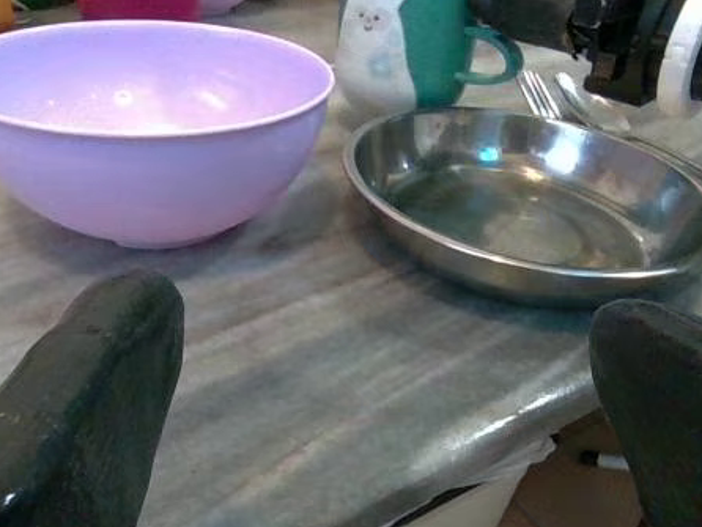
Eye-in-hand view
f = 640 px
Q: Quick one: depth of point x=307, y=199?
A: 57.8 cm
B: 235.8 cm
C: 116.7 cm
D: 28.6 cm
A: D
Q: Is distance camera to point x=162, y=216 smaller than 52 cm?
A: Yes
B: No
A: A
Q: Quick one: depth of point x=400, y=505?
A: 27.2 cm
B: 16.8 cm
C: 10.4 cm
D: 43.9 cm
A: B
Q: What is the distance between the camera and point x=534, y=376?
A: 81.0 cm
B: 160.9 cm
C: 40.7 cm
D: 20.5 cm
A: D
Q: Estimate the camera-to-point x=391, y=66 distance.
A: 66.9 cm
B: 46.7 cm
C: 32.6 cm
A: C
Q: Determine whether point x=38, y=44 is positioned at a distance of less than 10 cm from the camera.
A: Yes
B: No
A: B
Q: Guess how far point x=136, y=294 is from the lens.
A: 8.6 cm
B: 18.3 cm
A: A
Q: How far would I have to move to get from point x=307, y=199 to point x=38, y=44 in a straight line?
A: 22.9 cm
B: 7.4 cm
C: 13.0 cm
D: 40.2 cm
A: C
